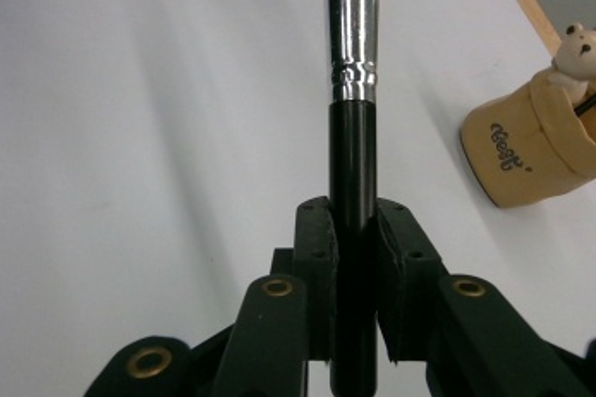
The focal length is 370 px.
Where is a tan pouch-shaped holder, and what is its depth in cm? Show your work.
Pixel: (538, 150)
Endpoints: (530, 81), (572, 188)
Size in pixels = √((572 − 530)² + (188 − 81)²) = 115 px
Actual size ≈ 7.1 cm
Depth = focal length × actual size / size in pixels = 370 × 7.1 / 115 = 22.8 cm
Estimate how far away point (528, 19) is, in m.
0.40
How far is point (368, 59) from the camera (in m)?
0.08
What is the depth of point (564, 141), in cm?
21.1
